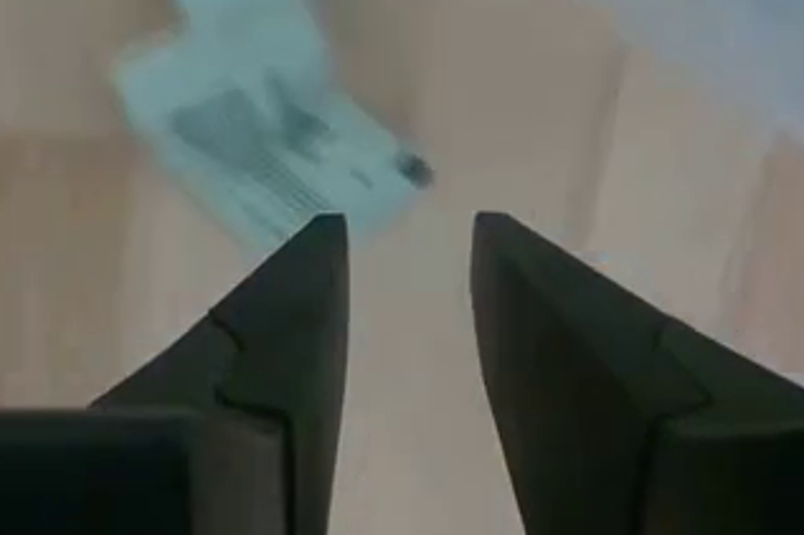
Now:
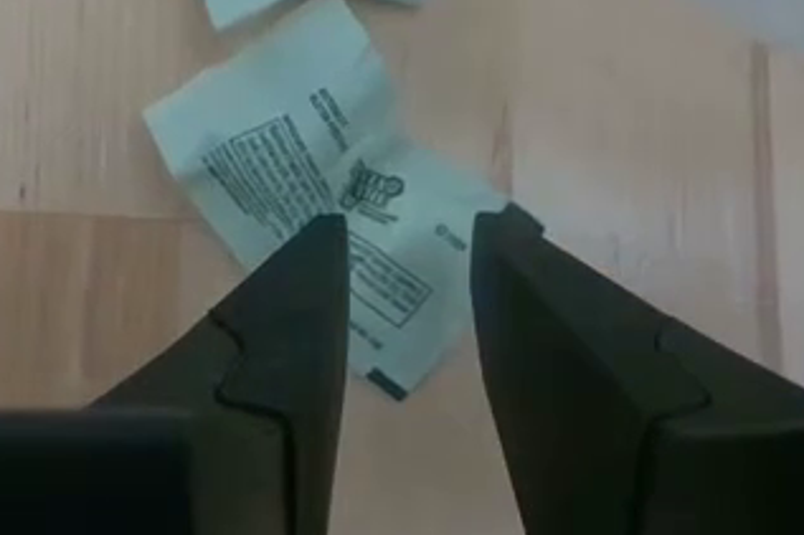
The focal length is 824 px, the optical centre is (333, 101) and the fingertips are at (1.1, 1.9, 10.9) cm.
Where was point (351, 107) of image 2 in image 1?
[296, 80]
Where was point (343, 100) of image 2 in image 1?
[290, 76]
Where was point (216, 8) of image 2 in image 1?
out of view
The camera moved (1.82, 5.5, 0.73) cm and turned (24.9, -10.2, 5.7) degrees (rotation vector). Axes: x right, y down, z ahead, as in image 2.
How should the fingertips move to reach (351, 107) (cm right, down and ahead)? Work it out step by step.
Match in image 1: (296, 80)
Lens distortion: small
Corrected for the turn = (296, 80) rotated by (-24.9, 10.2, -5.7) degrees = (466, 457)
Disparity in y = 457 - 107 = 350 px
Pixels from centre = 457 - 101 = 356 px
Depth = (focal length × move down - pixels from centre × move ahead) / disparity = (824 × 5.5 - 356 × 0.73) / 350 = (4532 - 259.88) / 350 = 4272.12 / 350 = 12.2 cm
Right of the camera = (x - centre x) × depth / focal length = (351 - 333) × 12.2 / 824 = 0.3 cm
Down from the camera = (y - centre y) × depth / focal length = (107 - 101) × 12.2 / 824 = 0.1 cm
Offset = (right, down, depth) - fingertips = (0.3, 0.1, 12.2) - (1.1, 1.9, 10.9) = (-0.8, -1.8, 1.3) cm
If I closed now, would that point be between the fingertips? no
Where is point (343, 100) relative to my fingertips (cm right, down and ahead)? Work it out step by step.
Match in image 1: (290, 76)
Lens distortion: small
Corrected for the turn = (290, 76) rotated by (-24.9, 10.2, -5.7) degrees = (459, 452)
Disparity in y = 452 - 100 = 352 px
Pixels from centre = 452 - 101 = 351 px
Depth = (focal length × move down - pixels from centre × move ahead) / disparity = (824 × 5.5 - 351 × 0.73) / 352 = (4532 - 256.23) / 352 = 4275.77 / 352 = 12.1 cm
Right of the camera = (x - centre x) × depth / focal length = (343 - 333) × 12.1 / 824 = 0.1 cm
Down from the camera = (y - centre y) × depth / focal length = (100 - 101) × 12.1 / 824 = 0.0 cm
Offset = (right, down, depth) - fingertips = (0.1, 0.0, 12.1) - (1.1, 1.9, 10.9) = (-1.0, -1.9, 1.2) cm
If I closed now, would that point be between the fingertips? no
